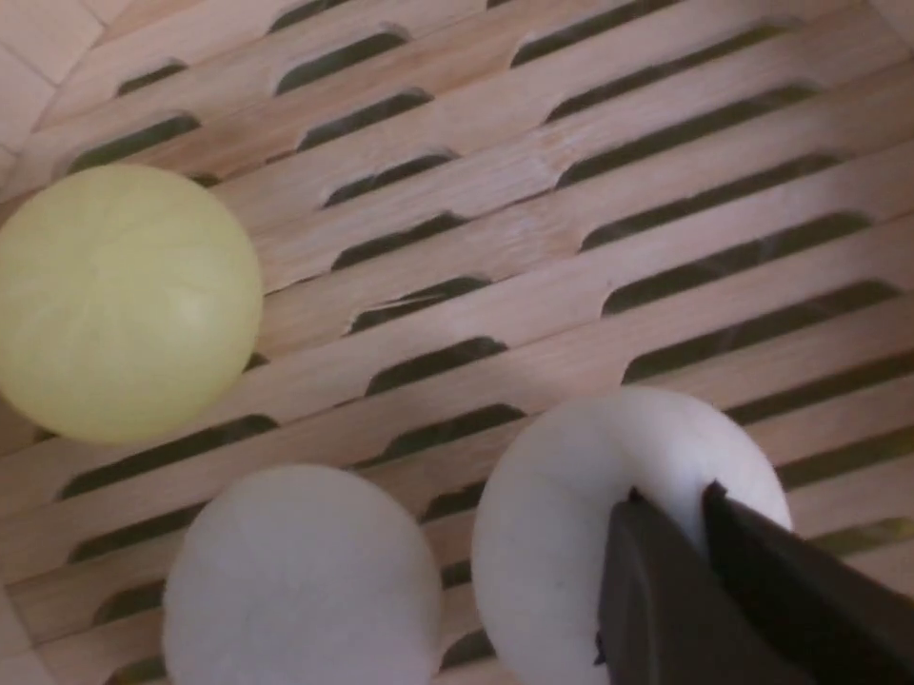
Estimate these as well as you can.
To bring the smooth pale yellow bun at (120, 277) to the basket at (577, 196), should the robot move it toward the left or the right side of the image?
right
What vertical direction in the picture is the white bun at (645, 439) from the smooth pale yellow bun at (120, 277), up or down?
down
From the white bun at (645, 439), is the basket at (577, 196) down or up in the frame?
up
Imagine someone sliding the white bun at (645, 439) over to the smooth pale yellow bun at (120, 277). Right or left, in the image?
left
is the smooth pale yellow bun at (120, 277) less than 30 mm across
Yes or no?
no
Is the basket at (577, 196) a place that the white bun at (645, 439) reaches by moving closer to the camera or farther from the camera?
farther
